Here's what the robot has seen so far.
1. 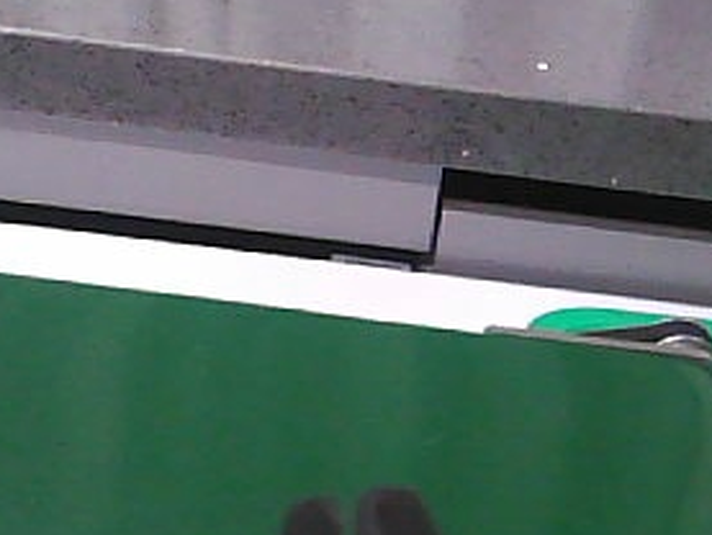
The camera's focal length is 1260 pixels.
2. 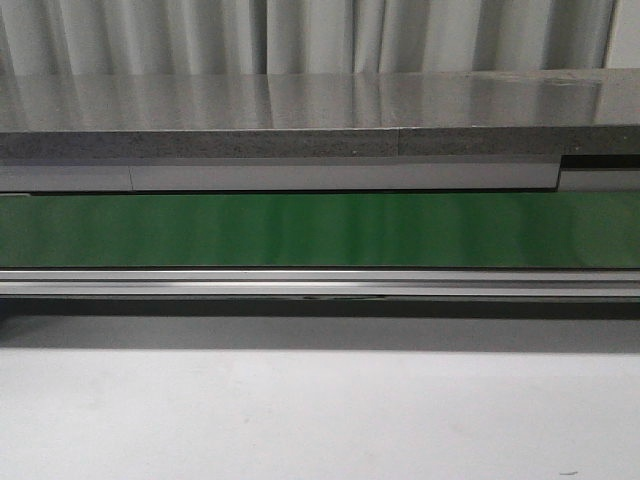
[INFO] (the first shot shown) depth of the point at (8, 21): 22.0 in
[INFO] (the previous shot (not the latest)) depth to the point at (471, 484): 13.0 in
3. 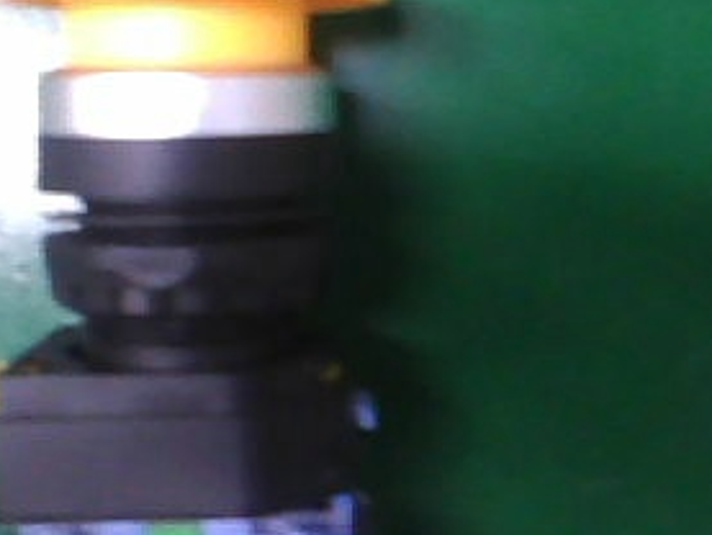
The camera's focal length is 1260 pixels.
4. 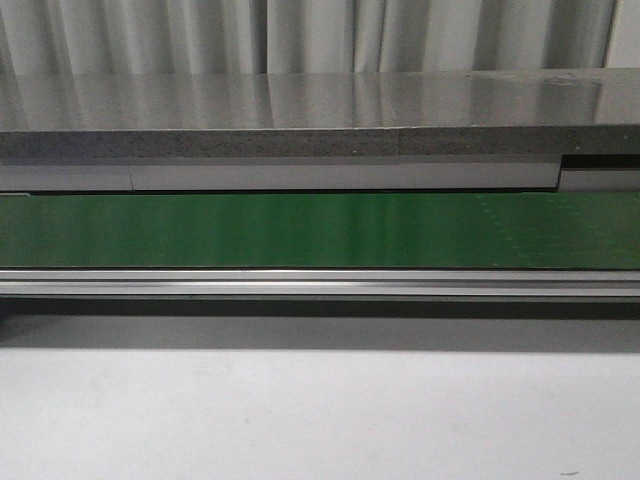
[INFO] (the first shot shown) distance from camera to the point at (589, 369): 15.4 in
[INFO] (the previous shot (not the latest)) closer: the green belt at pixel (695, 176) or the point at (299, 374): the point at (299, 374)
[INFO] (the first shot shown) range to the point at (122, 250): 22.9 in
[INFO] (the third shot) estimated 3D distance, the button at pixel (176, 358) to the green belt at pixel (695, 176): 2.7 in
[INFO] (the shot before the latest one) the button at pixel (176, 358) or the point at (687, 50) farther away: the point at (687, 50)
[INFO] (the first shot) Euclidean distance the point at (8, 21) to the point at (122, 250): 4.4 in
